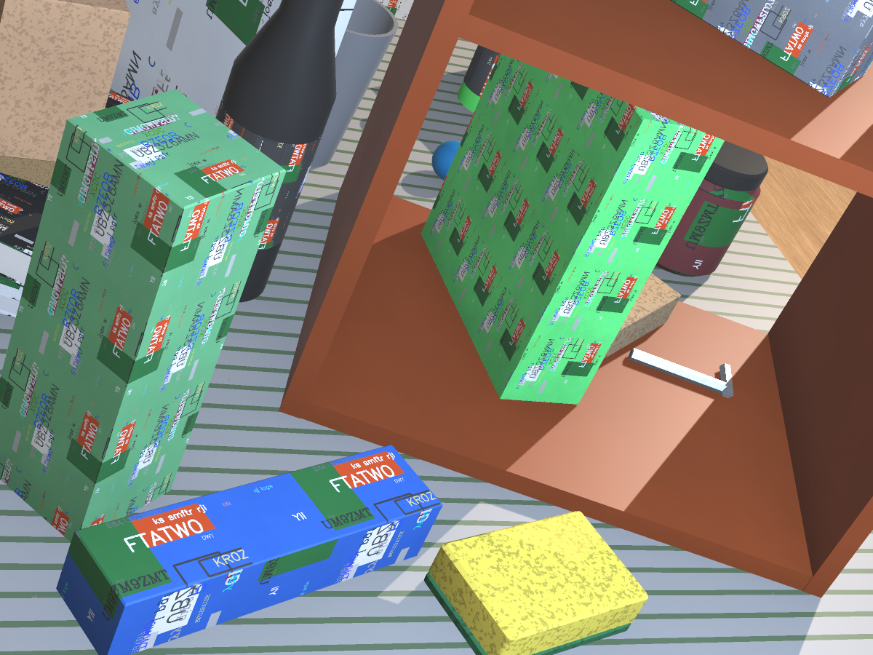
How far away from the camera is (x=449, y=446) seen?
83.6 centimetres

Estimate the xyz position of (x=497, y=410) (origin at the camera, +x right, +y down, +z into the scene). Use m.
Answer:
(0.036, 0.049, 0.878)

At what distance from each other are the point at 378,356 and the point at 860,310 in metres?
0.305

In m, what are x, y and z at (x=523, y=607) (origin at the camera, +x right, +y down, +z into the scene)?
(0.043, 0.138, 0.731)

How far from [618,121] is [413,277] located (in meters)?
0.211

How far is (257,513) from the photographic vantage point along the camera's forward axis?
0.699m

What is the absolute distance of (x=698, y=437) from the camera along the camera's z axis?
0.933 meters

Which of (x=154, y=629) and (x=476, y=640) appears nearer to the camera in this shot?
(x=154, y=629)

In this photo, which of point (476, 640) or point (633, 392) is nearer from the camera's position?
point (476, 640)

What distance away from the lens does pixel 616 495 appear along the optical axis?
2.809ft

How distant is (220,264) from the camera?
25.20 inches

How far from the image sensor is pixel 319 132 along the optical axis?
836 millimetres

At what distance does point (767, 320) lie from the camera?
1.111m

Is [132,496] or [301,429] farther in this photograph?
[301,429]

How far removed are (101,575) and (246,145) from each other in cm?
19.5

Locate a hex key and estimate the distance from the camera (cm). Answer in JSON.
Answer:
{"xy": [687, 372], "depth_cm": 97.5}

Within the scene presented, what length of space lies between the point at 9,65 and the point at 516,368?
32.9 cm

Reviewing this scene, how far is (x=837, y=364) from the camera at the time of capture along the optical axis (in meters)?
0.933
